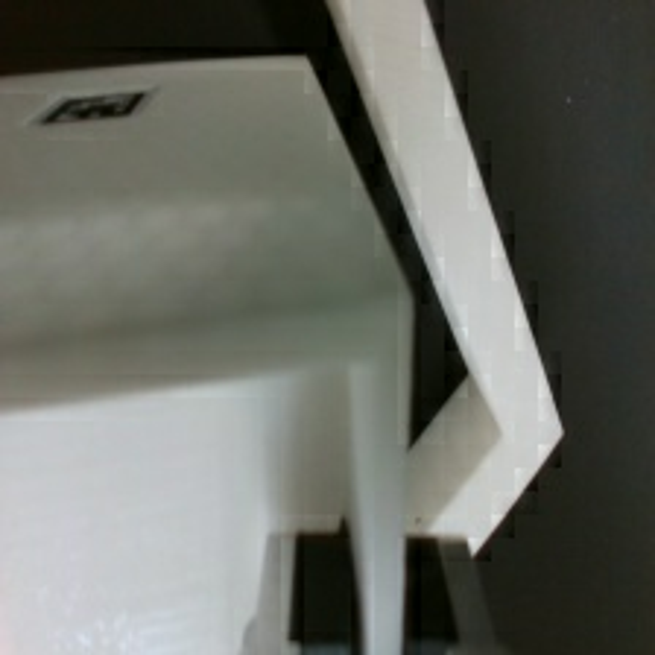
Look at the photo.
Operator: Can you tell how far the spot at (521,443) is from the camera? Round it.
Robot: Approx. 0.18 metres
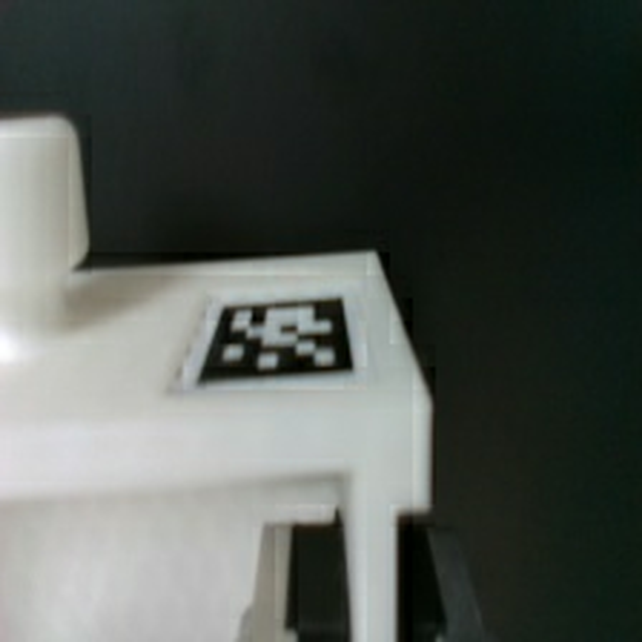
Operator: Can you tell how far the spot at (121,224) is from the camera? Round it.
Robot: Approx. 0.10 metres
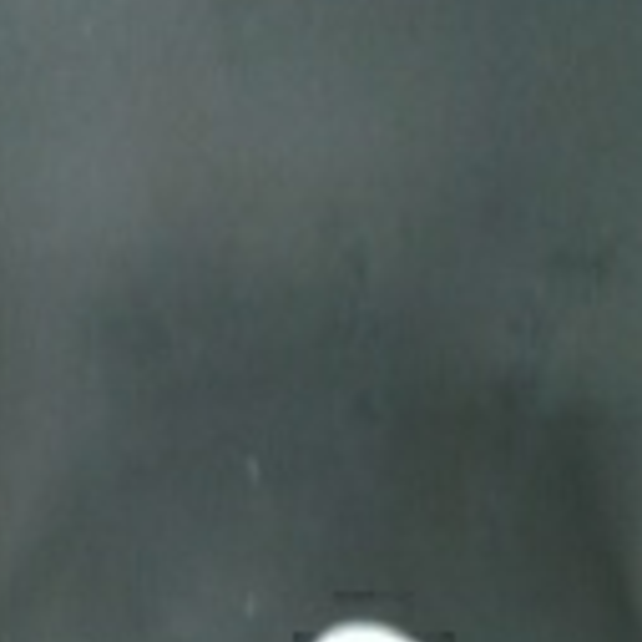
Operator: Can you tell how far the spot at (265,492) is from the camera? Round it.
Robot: Approx. 0.12 metres
